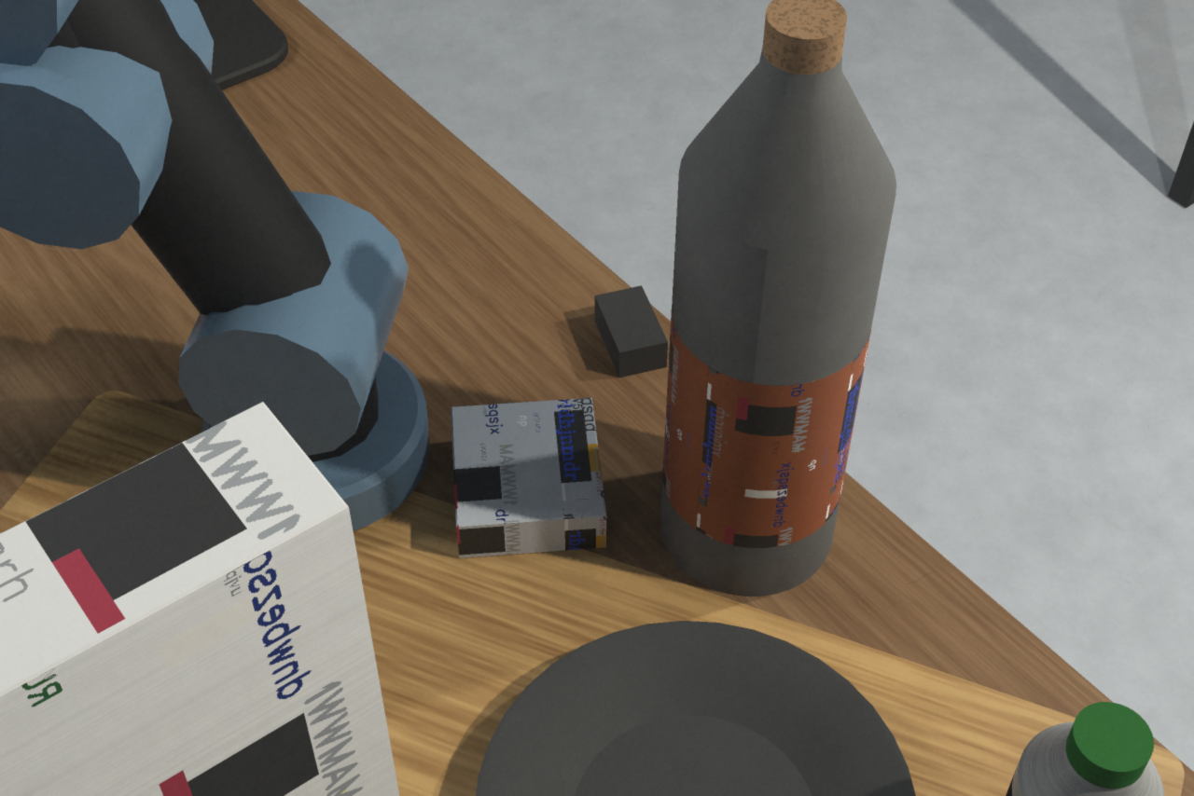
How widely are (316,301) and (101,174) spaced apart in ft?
0.411

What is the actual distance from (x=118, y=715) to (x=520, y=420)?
40.1 cm

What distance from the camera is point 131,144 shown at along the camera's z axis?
657mm

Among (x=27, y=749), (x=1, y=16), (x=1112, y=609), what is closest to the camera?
(x=27, y=749)

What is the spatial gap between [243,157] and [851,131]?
266 mm

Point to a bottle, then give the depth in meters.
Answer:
[771, 311], 0.667 meters

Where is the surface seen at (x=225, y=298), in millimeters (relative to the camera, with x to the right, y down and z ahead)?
(-167, -45, 744)

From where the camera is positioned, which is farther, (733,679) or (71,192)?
(733,679)

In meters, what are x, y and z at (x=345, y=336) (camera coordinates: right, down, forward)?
(-0.115, -0.028, 0.758)

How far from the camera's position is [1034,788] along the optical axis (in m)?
0.645

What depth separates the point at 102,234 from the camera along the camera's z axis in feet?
2.259

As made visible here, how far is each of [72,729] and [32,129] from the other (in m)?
0.282

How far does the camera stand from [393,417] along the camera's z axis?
0.845m

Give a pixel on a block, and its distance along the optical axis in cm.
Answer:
(631, 331), 90.8 cm

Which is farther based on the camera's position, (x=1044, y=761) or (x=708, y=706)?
(x=708, y=706)

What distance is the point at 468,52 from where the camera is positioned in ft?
7.924

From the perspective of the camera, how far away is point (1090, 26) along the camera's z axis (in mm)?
2463

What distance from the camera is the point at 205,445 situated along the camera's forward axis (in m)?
0.493

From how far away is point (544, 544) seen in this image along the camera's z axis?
0.827 m
